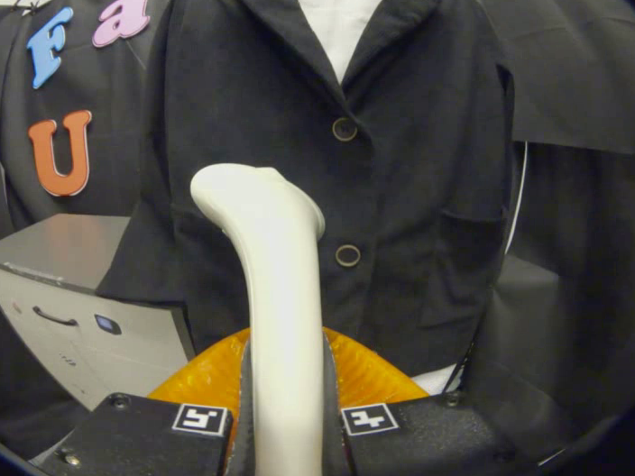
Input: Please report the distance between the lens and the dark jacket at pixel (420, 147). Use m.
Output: 0.253 meters
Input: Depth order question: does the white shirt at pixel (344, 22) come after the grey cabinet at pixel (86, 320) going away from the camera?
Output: no
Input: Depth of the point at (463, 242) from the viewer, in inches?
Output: 10.4 inches
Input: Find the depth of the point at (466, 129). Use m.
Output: 0.252 meters
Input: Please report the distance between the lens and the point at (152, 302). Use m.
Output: 0.281 meters
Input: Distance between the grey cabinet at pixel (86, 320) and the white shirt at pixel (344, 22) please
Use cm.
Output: 54.8 centimeters
